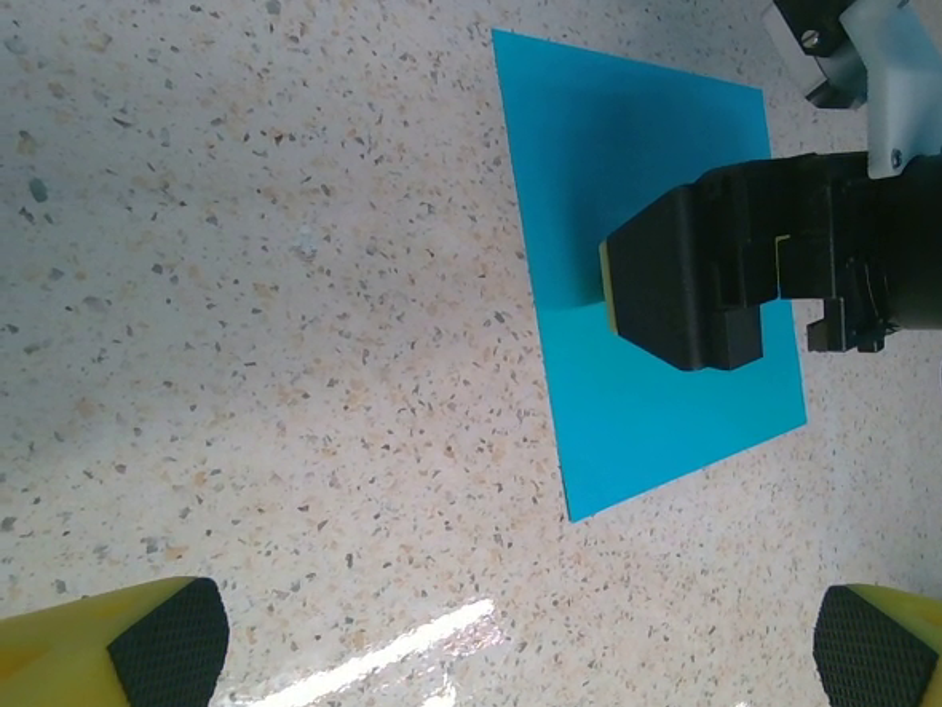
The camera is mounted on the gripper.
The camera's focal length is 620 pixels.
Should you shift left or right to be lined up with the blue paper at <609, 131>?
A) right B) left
A

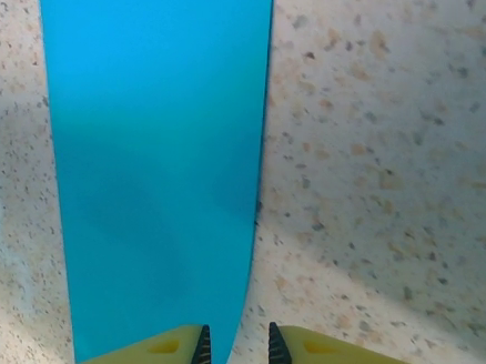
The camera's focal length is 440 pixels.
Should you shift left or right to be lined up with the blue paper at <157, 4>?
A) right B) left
B

